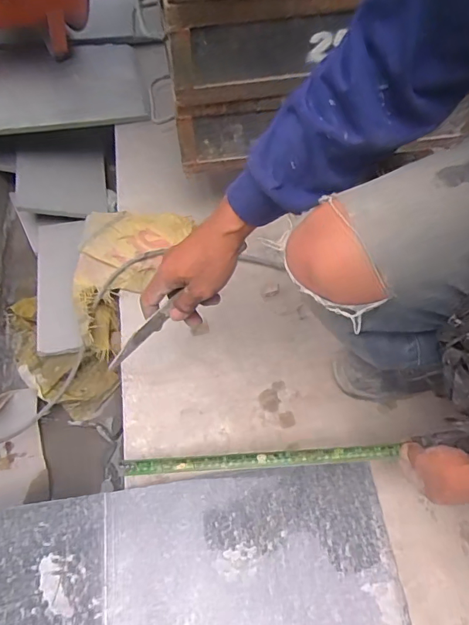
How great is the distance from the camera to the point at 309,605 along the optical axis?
0.574m

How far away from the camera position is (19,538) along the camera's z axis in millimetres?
603

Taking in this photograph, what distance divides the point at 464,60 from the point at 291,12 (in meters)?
0.291

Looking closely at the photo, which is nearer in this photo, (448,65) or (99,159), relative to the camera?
(448,65)

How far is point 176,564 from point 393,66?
0.618 metres

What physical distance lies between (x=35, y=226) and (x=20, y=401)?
407 millimetres

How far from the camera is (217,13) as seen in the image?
0.521 metres

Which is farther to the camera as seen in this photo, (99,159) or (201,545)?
(99,159)

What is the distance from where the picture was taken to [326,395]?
0.731m

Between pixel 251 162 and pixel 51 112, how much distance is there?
751mm

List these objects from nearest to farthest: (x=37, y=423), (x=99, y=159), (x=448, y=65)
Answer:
(x=448, y=65) → (x=37, y=423) → (x=99, y=159)

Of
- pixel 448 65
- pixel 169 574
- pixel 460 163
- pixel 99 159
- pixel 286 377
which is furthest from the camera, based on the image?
pixel 99 159

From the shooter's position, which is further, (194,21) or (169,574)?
(169,574)

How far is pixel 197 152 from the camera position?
28.18 inches

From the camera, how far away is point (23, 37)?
100.5cm

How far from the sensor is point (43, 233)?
1.002m

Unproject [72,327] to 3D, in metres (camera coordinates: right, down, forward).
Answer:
(-0.337, 0.031, 0.919)

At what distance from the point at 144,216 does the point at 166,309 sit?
35.3 cm

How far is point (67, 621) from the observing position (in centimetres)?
56.1

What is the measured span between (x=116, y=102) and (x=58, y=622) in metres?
0.980

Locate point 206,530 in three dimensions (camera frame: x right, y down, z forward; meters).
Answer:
(-0.039, 0.302, 0.612)

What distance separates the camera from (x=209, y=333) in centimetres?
77.8

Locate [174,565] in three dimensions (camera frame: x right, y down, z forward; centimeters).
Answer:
(-8.1, 33.9, 59.2)
